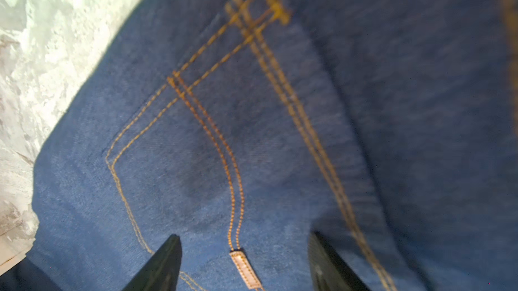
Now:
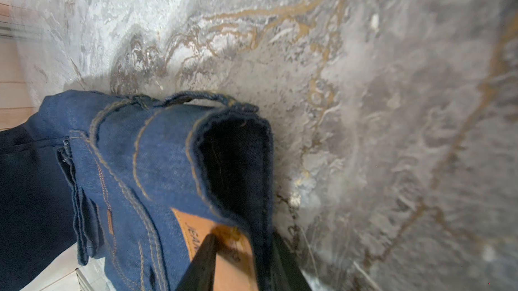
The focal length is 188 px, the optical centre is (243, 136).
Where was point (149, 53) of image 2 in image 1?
hidden
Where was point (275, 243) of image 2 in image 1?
moved
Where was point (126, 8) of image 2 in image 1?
[60, 85]
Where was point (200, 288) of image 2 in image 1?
on the gripper
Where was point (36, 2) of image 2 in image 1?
out of view
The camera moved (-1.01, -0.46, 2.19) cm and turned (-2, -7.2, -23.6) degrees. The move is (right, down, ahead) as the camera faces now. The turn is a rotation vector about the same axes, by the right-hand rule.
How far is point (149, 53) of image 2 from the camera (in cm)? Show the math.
Same point in image 1: hidden, so can't triangulate
Depth ≈ 13.4 cm
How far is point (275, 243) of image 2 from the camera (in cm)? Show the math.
Same point in image 1: it moved, so can't triangulate
Depth ≈ 8.4 cm
